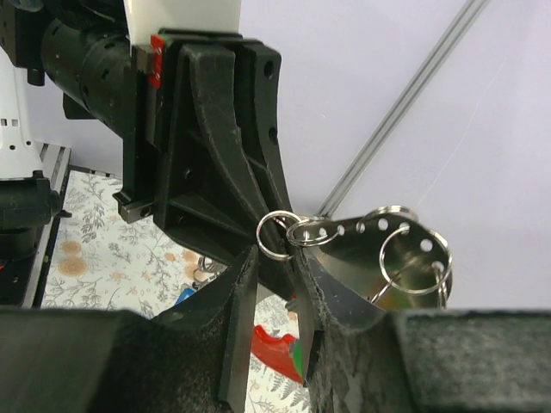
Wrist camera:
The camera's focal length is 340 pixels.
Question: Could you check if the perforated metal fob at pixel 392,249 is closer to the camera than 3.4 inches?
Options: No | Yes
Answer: No

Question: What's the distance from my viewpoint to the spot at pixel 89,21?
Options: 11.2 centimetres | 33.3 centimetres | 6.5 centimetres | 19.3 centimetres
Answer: 19.3 centimetres

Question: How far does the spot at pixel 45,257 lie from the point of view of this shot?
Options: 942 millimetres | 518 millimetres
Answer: 518 millimetres

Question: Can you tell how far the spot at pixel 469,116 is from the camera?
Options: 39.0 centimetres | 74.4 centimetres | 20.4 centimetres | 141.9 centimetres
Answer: 74.4 centimetres

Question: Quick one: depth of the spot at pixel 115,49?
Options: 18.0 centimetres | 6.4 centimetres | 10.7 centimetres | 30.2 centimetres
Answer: 18.0 centimetres

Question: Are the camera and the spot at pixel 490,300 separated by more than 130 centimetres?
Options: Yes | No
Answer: No

